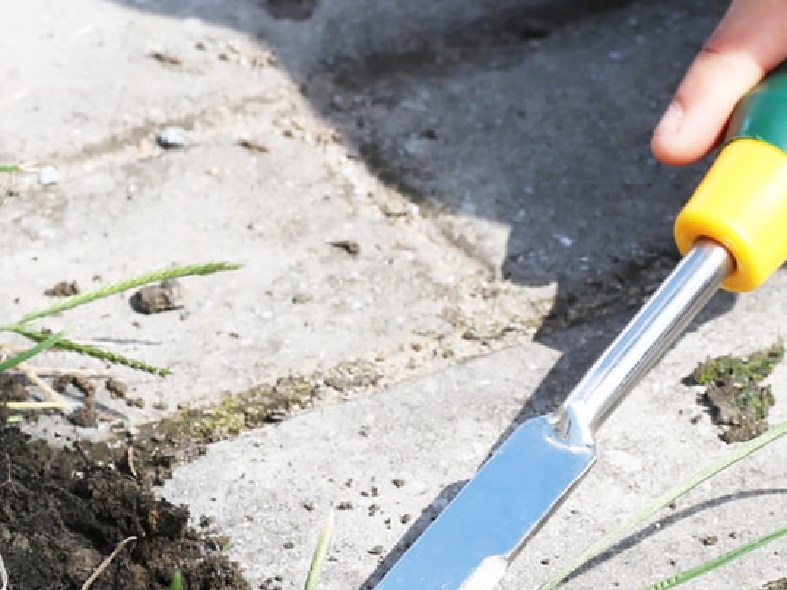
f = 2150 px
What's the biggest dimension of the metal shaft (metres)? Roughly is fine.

0.07 meters

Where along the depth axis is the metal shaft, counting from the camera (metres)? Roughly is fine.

0.60 meters

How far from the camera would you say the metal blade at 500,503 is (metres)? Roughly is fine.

0.57 meters

